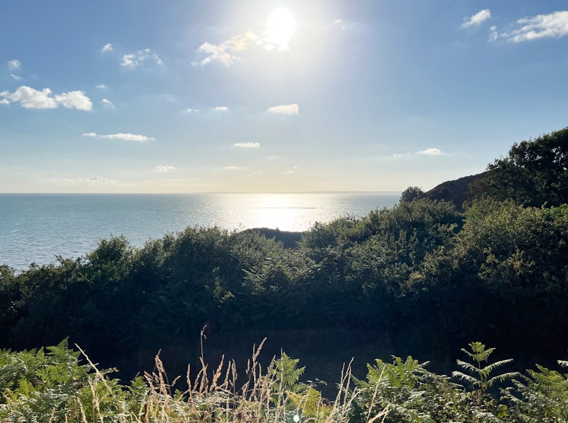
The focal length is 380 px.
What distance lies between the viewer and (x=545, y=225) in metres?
12.0

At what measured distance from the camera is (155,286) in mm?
13459

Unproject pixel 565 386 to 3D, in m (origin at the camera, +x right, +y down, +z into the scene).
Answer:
(3.06, 1.91, 4.05)

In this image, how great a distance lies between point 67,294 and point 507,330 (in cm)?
1379

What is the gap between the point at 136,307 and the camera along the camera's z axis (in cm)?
1282

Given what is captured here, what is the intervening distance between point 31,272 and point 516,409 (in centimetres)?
1432

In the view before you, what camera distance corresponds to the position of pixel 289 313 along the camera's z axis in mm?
12364

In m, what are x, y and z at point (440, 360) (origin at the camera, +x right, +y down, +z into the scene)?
(4.60, 4.37, 11.00)

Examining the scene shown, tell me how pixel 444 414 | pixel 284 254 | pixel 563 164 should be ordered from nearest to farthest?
pixel 444 414
pixel 284 254
pixel 563 164

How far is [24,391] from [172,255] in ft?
31.5

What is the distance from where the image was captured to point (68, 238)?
58.7 metres

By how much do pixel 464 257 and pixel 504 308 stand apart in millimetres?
1861

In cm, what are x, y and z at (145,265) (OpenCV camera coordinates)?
(-497, 195, 1360)

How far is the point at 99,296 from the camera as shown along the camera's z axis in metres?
12.5

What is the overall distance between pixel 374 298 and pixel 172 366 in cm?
662

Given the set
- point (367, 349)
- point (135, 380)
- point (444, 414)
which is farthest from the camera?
point (367, 349)

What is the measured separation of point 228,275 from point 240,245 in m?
1.56

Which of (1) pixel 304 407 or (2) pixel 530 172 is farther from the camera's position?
(2) pixel 530 172

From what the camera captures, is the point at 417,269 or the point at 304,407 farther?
the point at 417,269

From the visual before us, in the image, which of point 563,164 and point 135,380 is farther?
point 563,164

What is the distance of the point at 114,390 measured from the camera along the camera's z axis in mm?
4485

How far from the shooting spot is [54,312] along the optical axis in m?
12.1

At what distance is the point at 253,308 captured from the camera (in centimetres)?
1224
